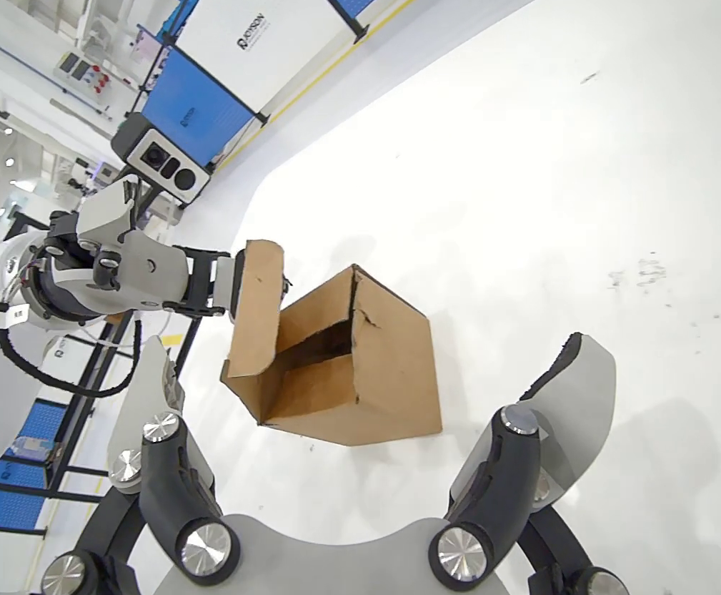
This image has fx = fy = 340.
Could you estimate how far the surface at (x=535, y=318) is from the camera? I'd say 0.199 m.
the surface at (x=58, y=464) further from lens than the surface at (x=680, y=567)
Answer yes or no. yes
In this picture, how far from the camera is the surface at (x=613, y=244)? It's roughly 0.188 m from the lens.
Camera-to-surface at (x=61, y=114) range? Looks like 3.033 m.
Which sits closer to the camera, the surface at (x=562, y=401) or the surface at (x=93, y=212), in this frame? The surface at (x=562, y=401) is closest.
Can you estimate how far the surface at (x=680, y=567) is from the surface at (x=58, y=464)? About 1.421 m, straight-line.
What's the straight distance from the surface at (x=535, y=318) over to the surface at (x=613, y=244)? Around 0.058 m, point to point.
